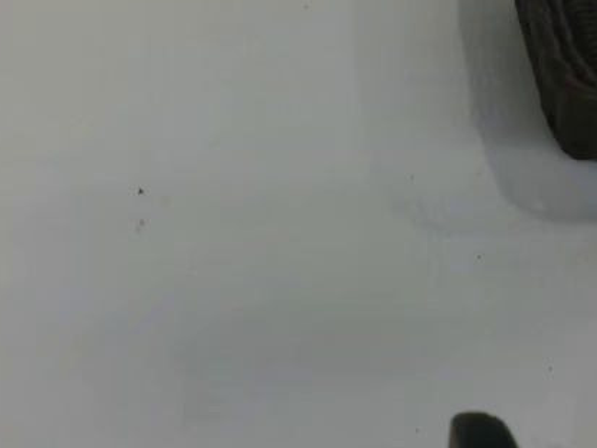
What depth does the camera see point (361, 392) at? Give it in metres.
0.440
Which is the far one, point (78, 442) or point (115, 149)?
point (115, 149)
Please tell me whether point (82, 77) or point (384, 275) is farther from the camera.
point (82, 77)
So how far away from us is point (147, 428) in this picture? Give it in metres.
0.434
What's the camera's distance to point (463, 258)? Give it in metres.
0.476
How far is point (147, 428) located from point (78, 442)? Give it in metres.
0.034
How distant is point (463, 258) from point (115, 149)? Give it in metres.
0.209
